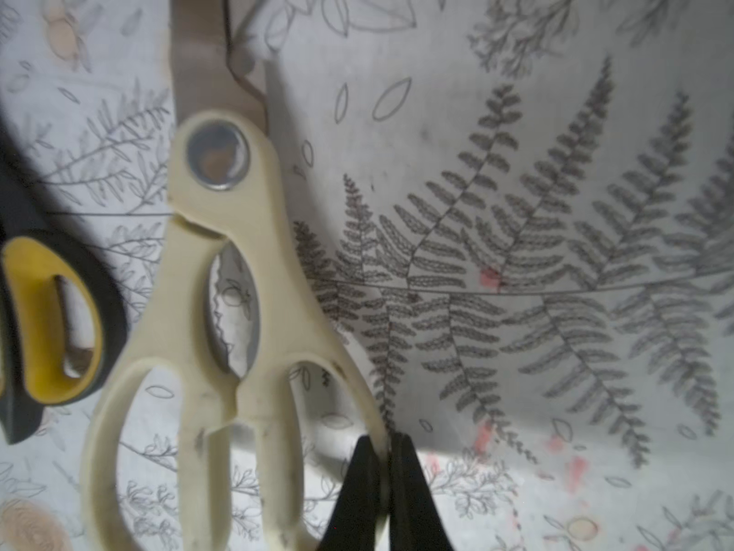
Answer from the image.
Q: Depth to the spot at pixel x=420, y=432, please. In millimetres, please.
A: about 99 mm
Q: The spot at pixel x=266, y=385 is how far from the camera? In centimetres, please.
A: about 8.3 cm
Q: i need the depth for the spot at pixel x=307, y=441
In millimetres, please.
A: about 109 mm
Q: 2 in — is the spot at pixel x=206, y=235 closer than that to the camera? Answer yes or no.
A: no
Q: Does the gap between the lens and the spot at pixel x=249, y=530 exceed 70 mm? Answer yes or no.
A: yes
